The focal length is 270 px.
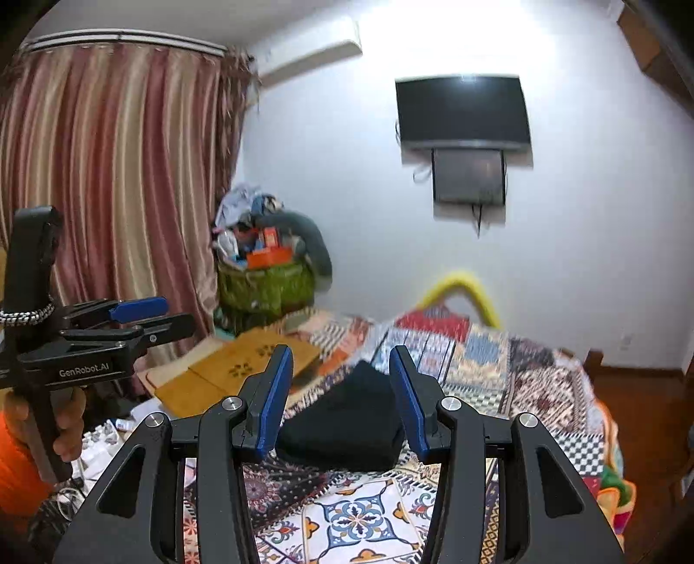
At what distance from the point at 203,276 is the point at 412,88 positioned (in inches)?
69.02

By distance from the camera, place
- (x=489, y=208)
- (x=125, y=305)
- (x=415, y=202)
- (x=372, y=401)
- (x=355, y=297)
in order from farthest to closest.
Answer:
(x=355, y=297)
(x=415, y=202)
(x=489, y=208)
(x=372, y=401)
(x=125, y=305)

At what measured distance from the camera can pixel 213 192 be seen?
5.632ft

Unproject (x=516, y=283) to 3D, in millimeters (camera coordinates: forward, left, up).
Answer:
(1239, -973, 23)

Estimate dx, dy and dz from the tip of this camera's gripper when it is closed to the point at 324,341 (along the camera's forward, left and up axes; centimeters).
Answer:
(88.6, 5.7, -16.8)

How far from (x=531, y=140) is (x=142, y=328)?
1598 mm

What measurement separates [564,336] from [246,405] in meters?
1.741

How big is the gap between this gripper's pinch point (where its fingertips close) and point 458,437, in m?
0.075

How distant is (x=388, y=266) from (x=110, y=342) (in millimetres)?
1558

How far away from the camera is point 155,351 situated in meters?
1.280

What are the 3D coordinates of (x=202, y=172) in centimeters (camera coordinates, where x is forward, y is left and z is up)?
(159.2, 95.8, 81.9)

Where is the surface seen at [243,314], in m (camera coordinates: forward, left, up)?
(1.740, 0.649, -0.180)

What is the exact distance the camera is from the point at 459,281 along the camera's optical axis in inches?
54.52

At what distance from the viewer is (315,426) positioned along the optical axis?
0.461 metres

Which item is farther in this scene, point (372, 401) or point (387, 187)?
point (387, 187)

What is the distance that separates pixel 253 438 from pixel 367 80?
1.804 meters

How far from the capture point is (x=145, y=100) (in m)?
1.040

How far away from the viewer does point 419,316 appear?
84.3 centimetres

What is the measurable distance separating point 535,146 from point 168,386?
187.4 cm

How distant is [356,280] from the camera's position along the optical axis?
5.700 ft

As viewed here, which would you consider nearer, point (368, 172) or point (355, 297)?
point (368, 172)

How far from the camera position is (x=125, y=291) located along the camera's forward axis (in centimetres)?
115.3

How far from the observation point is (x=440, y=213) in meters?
1.355

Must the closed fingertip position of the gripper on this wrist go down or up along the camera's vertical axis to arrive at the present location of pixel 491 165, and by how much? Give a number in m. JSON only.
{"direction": "up", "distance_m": 0.642}

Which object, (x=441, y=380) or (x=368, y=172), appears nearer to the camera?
(x=441, y=380)

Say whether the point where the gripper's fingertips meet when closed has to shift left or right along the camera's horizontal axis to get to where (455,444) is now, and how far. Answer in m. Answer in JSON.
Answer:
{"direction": "right", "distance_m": 0.031}

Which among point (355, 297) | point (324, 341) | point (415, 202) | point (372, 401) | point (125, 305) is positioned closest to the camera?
point (125, 305)
